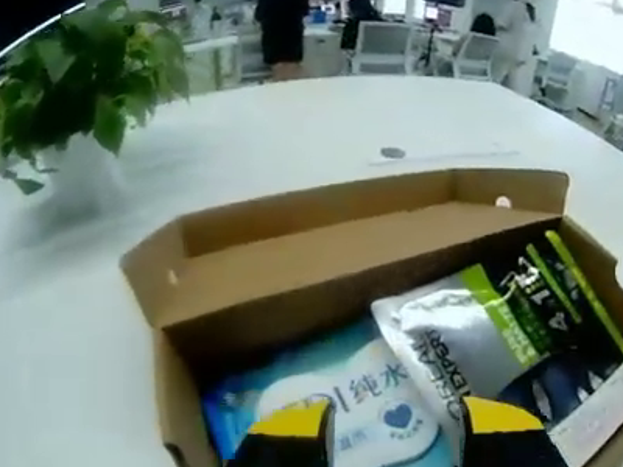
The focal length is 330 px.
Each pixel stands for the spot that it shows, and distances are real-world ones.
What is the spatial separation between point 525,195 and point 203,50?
300.7 cm

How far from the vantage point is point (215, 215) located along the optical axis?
0.298 m

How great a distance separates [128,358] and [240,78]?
2997 millimetres

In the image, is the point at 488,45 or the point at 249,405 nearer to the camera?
the point at 249,405

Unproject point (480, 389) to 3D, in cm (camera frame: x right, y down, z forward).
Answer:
(8.6, 8.4, 14.4)

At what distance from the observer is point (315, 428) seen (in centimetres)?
8.5

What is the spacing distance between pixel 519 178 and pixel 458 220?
0.077 m

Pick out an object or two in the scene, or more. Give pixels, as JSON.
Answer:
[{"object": "shoe box", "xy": [354, 254]}]

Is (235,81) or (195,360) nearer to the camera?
(195,360)

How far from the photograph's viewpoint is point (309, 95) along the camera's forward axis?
771 millimetres

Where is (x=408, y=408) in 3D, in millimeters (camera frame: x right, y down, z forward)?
(48, 94, 152)

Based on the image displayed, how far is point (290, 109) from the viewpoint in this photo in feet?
2.254

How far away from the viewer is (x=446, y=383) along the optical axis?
149 millimetres

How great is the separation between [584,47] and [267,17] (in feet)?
14.872

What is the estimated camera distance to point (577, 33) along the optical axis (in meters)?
3.106

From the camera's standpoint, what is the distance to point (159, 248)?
0.704 feet

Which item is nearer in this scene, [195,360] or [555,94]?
[195,360]

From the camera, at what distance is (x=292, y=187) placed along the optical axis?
41.9cm
